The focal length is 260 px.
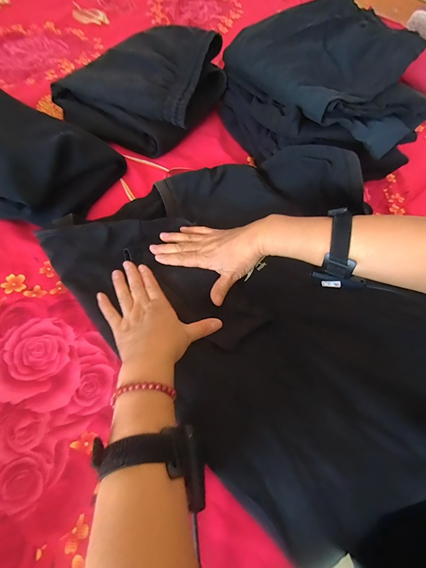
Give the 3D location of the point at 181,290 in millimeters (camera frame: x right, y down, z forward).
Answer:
(-45, 9, 373)

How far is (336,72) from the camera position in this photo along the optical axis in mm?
441

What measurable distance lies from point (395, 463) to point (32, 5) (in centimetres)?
142.5

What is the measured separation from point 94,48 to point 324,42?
65.1 cm

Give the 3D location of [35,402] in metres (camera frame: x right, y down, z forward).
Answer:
(-0.203, 0.135, 0.302)

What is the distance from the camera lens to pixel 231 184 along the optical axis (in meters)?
0.465

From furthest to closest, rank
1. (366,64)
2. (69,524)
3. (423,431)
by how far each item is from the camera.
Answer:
(366,64)
(423,431)
(69,524)

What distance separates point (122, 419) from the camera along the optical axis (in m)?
0.221

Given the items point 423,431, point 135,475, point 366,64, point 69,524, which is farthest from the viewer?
point 366,64

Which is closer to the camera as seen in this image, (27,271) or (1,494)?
(1,494)

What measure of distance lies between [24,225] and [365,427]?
0.541 metres

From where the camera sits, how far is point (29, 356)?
32.3 centimetres

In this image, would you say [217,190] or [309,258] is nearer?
[309,258]

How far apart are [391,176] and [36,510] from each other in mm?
778

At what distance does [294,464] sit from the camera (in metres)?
0.275

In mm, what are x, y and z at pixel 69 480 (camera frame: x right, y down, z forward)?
(-145, 198, 266)

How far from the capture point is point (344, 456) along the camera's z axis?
28.1 centimetres

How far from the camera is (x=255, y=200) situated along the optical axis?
465 mm

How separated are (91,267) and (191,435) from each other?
252 mm

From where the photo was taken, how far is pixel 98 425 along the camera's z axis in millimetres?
294

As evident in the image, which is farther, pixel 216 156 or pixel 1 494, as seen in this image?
pixel 216 156

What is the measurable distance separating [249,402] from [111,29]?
1107 mm

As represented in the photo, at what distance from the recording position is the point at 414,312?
365mm
